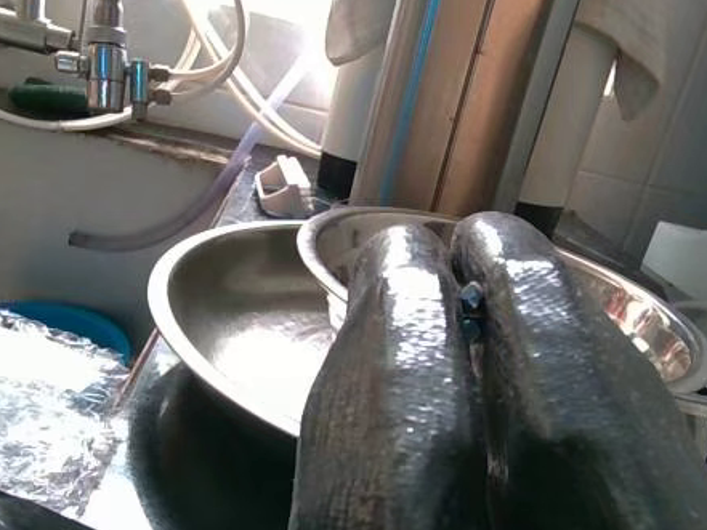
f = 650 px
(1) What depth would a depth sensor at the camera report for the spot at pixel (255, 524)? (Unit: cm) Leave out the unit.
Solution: 16
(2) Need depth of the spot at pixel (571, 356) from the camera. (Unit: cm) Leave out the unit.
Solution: 6
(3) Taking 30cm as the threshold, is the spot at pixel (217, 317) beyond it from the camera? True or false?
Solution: false
